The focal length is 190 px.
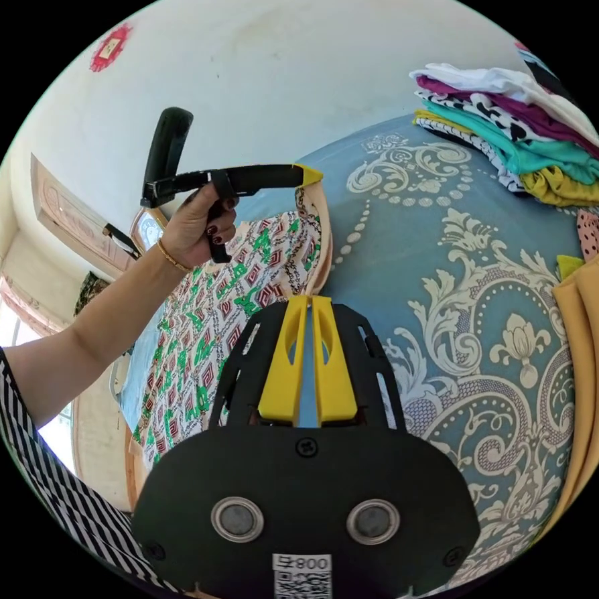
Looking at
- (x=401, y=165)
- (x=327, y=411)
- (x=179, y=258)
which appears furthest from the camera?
(x=401, y=165)

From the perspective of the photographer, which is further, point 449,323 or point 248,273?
point 248,273

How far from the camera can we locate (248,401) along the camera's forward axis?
62 mm

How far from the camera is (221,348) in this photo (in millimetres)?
347

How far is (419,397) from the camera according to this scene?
0.456ft

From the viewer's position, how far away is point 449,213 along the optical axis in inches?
7.64

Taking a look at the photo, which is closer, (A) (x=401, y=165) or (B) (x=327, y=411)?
(B) (x=327, y=411)

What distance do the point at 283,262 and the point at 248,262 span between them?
0.13 metres

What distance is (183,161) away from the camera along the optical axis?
24.27 inches

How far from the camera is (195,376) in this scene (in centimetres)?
36.3

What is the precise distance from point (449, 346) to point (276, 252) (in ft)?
1.10

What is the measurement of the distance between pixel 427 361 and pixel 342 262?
17.6 cm

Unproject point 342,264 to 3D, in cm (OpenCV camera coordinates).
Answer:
(6.2, -5.0, 26.7)

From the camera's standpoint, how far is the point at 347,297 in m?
0.24

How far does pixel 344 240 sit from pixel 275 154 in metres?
0.60

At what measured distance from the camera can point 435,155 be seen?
0.26 meters

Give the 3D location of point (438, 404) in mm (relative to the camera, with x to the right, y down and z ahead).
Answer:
(125, 94, 125)

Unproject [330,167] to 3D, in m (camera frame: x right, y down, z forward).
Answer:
(0.084, -0.361, 0.441)

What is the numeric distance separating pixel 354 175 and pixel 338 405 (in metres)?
0.45

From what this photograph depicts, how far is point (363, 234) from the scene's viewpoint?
27.1 cm

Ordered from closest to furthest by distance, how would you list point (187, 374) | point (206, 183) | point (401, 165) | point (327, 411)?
point (327, 411)
point (206, 183)
point (401, 165)
point (187, 374)

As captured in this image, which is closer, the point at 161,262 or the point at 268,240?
the point at 161,262

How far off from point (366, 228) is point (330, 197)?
0.15 metres
